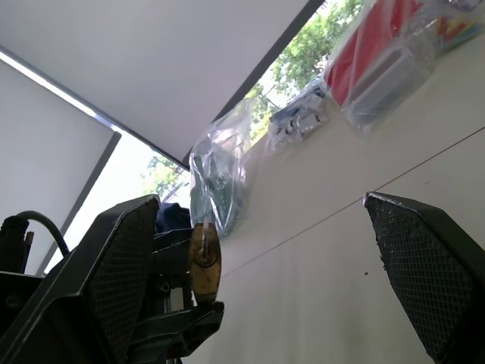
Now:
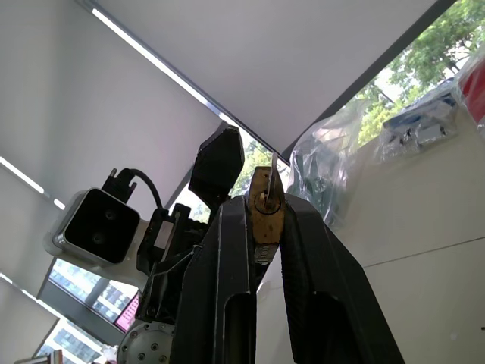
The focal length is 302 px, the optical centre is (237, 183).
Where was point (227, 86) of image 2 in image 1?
[116, 95]
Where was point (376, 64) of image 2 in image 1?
[258, 68]
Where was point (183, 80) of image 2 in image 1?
[63, 91]
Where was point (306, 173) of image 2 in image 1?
[206, 173]
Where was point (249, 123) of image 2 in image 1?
[144, 134]
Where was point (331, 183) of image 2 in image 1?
[231, 179]
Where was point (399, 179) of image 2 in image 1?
[289, 165]
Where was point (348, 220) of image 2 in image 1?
[250, 211]
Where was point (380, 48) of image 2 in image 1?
[260, 54]
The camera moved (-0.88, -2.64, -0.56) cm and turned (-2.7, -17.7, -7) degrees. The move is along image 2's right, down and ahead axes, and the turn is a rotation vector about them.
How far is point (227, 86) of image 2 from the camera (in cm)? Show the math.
In image 1: (116, 95)
Lens distortion: small
Corrected for the turn = (116, 95) rotated by (2.7, 17.7, 7) degrees = (226, 78)
Parallax in y = 78 − 86 = -8 px, too small to triangulate
Depth ≈ 96.3 cm
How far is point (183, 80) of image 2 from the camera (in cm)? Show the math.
In image 1: (63, 91)
Lens distortion: small
Corrected for the turn = (63, 91) rotated by (2.7, 17.7, 7) degrees = (181, 73)
Parallax in y = 73 − 80 = -7 px, too small to triangulate
Depth ≈ 98.4 cm
